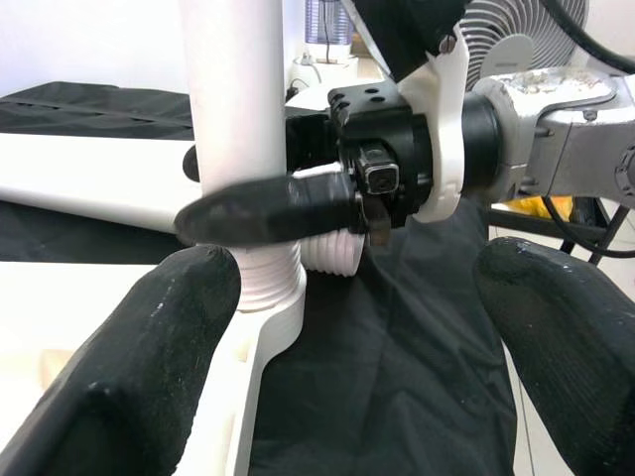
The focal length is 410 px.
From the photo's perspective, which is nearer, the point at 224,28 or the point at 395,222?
the point at 224,28

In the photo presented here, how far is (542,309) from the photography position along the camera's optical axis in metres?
0.076

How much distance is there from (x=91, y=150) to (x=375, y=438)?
12.33 inches

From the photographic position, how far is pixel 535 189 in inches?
7.22

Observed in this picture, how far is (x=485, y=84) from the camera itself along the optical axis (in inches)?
7.14

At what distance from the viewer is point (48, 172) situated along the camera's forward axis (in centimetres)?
30.6

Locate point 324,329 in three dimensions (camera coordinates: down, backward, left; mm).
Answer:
(50, -219, 1)

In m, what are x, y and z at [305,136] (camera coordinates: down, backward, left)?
(-0.046, -0.184, 0.010)

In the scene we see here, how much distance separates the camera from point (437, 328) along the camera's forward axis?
0.222 metres

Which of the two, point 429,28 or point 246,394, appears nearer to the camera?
point 429,28

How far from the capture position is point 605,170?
0.175 m

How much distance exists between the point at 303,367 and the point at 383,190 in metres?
0.101

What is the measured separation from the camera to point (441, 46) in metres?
0.126

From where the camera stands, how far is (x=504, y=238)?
0.097 m

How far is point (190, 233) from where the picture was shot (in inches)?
6.20

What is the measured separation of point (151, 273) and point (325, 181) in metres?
0.084

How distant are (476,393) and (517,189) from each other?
9.7cm

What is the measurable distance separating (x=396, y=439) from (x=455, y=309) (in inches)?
3.53

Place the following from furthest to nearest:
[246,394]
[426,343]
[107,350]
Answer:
1. [426,343]
2. [246,394]
3. [107,350]

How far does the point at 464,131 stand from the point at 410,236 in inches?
5.17

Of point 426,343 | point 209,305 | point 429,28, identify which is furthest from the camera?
point 426,343

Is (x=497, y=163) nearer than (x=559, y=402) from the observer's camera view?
No

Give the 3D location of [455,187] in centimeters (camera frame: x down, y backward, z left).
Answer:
(-2.0, -15.9, -5.1)
